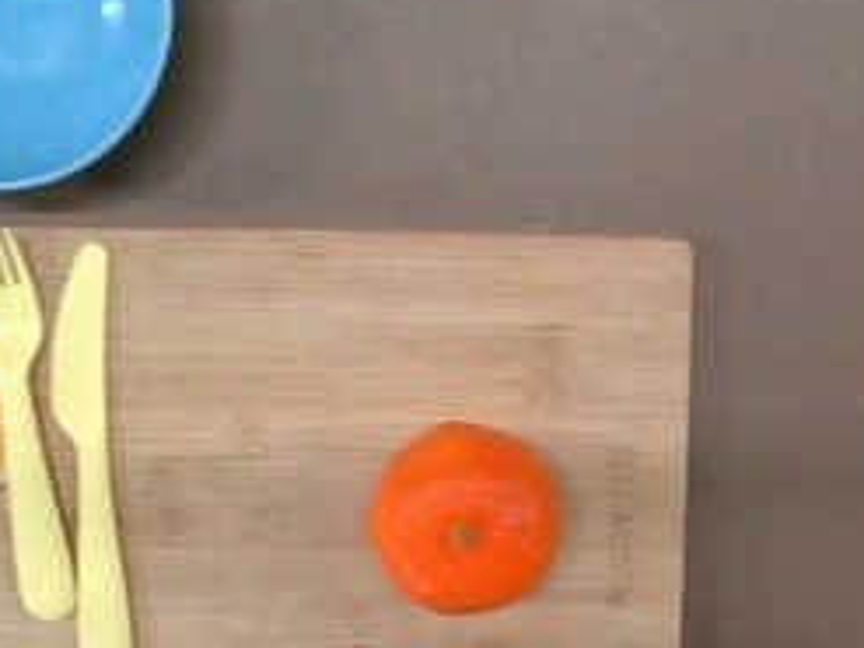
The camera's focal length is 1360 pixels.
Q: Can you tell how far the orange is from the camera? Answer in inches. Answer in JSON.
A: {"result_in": 19.7}
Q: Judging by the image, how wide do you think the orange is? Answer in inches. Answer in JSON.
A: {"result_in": 2.9}
